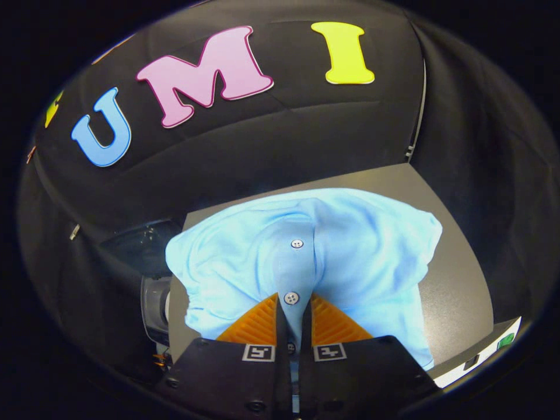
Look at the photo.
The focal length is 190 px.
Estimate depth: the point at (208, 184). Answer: It's 680 millimetres away.
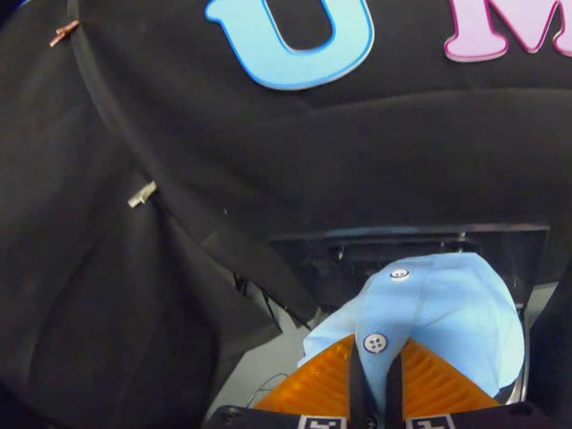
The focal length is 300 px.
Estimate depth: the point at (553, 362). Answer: It's 238 millimetres away.
